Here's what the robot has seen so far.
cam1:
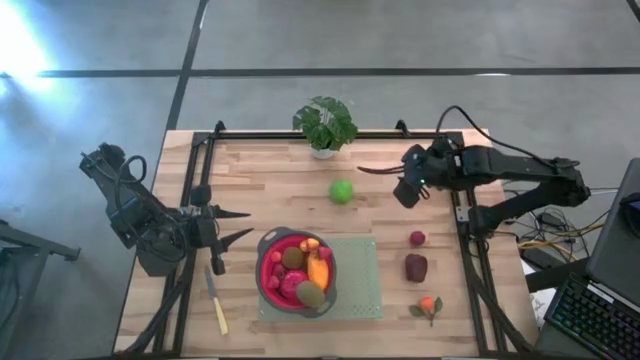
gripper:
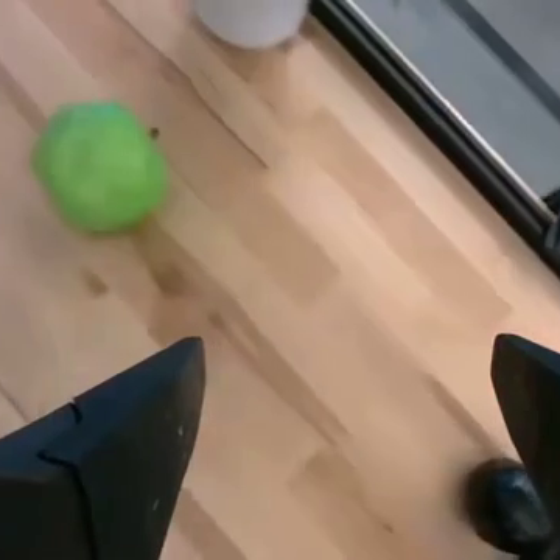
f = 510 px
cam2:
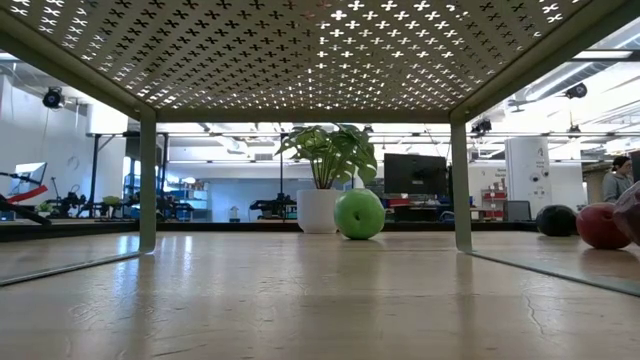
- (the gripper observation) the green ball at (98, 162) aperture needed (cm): 7
